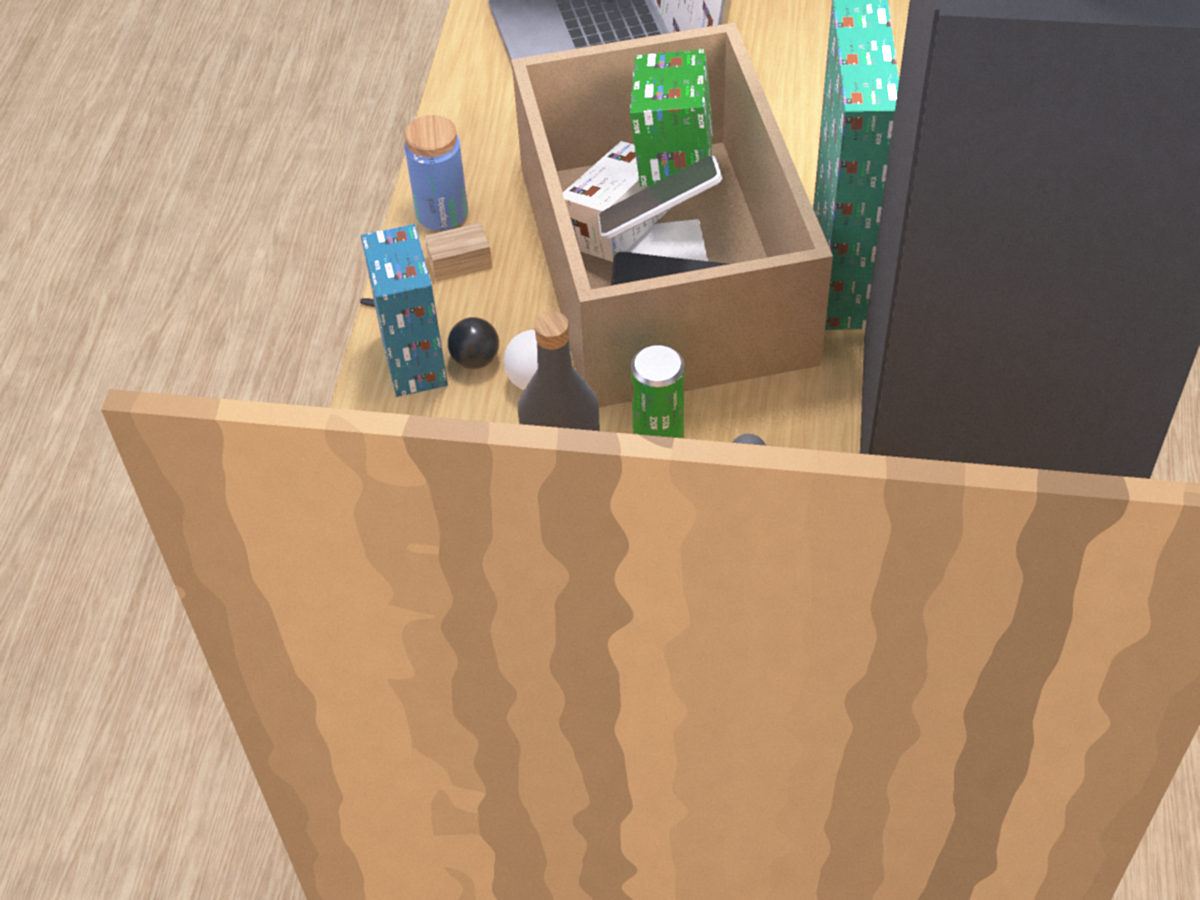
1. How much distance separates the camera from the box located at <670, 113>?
5.9ft.
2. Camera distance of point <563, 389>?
5.1ft.
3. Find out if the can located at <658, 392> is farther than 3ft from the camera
Yep.
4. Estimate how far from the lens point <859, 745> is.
4.9ft.
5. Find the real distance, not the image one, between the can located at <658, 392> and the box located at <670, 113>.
1.1ft.
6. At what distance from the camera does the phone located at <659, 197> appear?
5.9ft.
